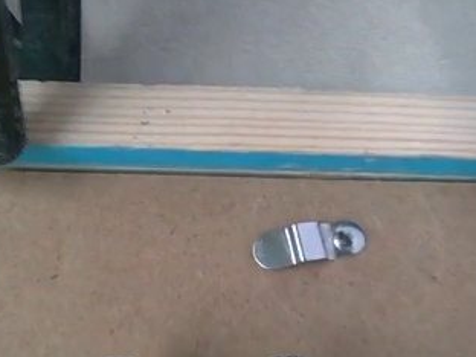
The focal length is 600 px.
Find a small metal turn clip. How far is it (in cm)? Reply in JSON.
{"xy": [307, 246], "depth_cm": 11.9}
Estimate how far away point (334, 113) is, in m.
0.121
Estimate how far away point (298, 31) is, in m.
0.152
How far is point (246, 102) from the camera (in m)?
0.120
